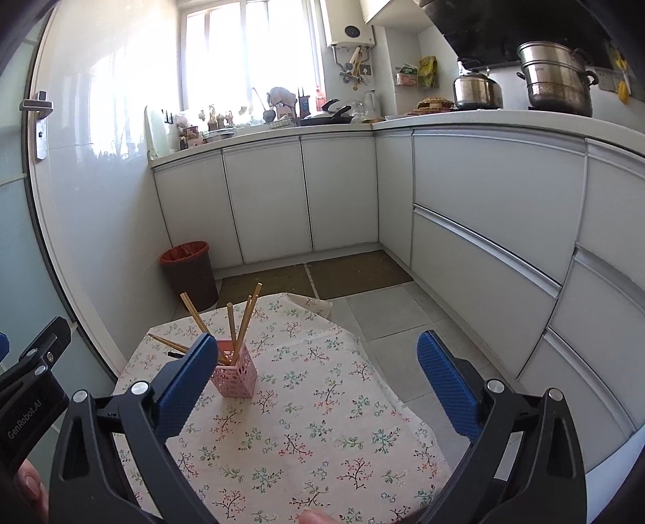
How much more depth does pixel 451,317 have than pixel 317,331? Answer in cm. Just the number.
31.0
Between pixel 243,62 and pixel 213,404, which is further from where the shot was taken?
pixel 243,62
What is the depth value of pixel 458,394? Answer in cm. Just the number.
7.0
